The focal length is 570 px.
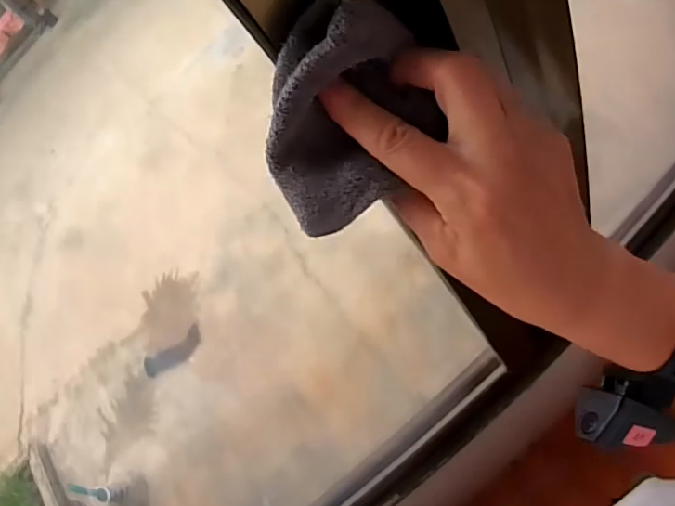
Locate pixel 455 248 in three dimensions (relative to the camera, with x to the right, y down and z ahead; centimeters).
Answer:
(5.1, -0.2, 24.3)

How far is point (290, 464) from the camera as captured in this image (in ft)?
5.69

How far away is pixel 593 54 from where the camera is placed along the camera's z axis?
186.4 centimetres

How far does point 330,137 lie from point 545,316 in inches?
4.85

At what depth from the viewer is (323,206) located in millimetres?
240

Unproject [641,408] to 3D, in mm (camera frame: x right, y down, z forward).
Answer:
(162, 84, 268)

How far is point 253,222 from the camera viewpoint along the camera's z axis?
2161 mm

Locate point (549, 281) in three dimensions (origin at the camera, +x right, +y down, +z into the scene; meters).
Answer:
(0.091, 0.012, 0.234)

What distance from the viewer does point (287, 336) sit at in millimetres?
1866

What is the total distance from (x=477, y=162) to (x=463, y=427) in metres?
0.65

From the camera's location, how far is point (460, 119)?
220mm

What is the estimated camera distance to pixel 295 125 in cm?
22.6

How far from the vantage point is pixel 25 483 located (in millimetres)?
2070

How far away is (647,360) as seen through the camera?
0.820ft
